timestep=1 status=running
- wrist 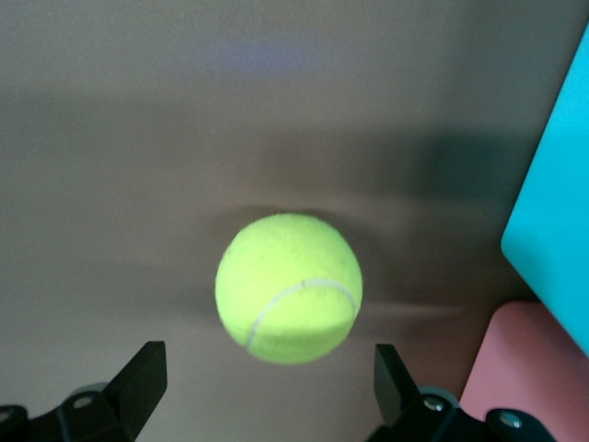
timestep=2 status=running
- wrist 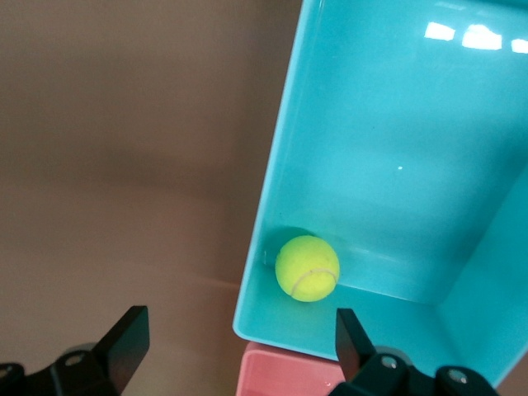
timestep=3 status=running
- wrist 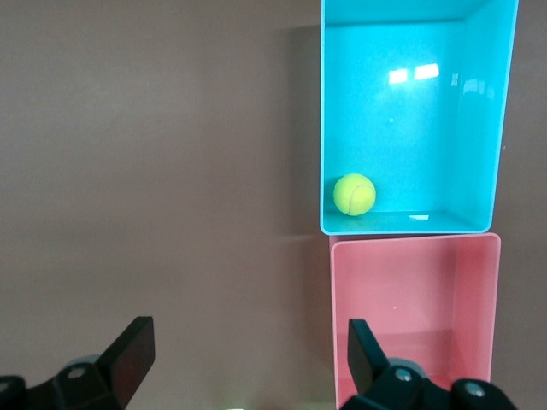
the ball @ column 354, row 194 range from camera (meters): 0.497
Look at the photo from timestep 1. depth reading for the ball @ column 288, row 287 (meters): 0.142
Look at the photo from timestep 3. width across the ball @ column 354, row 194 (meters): 0.064
